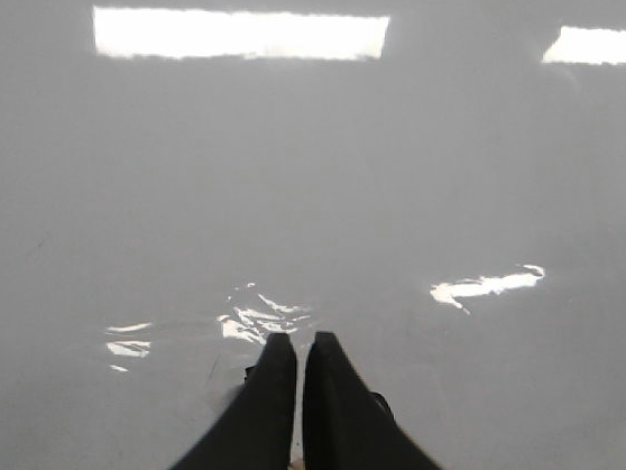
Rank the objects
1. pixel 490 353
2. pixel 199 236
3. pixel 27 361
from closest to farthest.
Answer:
pixel 27 361 < pixel 199 236 < pixel 490 353

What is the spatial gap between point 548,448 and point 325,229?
7.40 inches

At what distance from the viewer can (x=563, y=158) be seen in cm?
39.0

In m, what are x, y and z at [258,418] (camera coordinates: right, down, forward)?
(-0.008, 0.026, 0.080)

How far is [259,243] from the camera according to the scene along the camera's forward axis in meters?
0.302

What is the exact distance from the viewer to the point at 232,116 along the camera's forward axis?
1.020 feet

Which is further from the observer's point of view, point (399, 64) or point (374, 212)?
point (399, 64)

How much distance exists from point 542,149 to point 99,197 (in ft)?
0.949

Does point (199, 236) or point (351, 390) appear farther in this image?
point (199, 236)

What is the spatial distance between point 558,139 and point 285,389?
1.184 feet

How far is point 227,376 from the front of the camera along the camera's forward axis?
0.929ft

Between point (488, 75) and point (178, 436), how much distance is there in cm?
29.9

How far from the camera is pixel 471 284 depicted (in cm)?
34.5

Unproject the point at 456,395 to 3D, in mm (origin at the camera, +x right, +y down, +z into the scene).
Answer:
(83, 93, 327)

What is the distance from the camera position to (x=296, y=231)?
1.021 ft

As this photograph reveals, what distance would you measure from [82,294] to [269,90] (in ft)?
0.501

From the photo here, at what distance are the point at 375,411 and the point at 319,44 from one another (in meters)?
0.294

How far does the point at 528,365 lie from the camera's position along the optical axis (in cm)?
34.8

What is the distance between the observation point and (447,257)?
0.342 metres

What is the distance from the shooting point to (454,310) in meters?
0.337

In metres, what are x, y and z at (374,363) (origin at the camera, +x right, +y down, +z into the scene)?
(0.034, 0.072, 0.313)

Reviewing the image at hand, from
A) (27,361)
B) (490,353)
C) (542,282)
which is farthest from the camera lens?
(542,282)

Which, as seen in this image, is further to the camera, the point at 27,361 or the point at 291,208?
the point at 291,208
